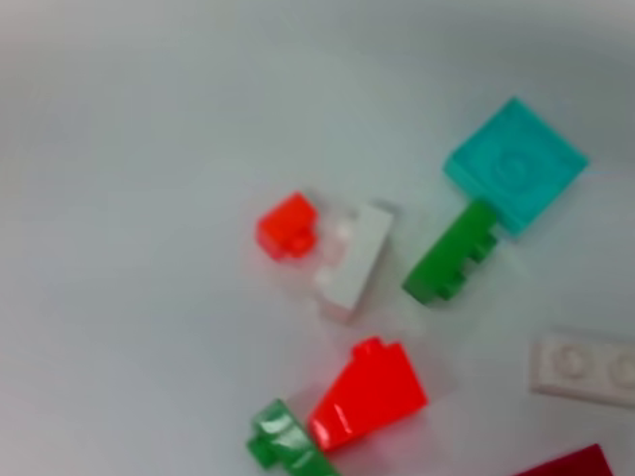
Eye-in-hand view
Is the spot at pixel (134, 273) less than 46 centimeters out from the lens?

Yes

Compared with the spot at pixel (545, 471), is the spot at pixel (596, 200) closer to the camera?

No

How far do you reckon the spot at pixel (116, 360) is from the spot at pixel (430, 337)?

~8.9 centimeters

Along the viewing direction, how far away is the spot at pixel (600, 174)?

~26.0 centimeters

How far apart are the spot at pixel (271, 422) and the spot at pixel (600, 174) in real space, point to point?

~13.2 centimeters

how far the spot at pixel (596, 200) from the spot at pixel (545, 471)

~8.8 centimeters

